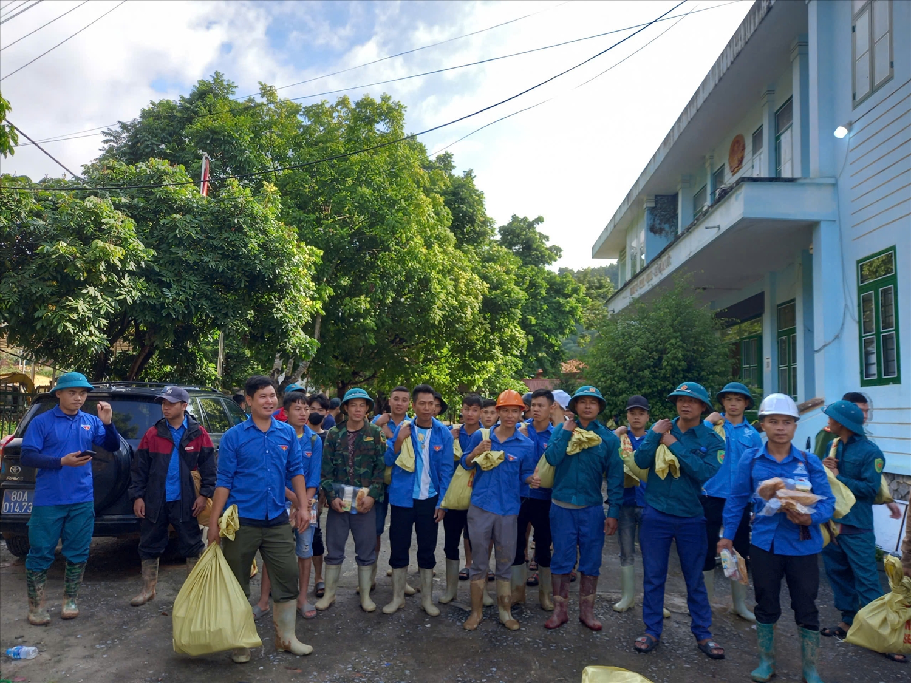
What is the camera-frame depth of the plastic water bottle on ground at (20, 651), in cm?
436.7
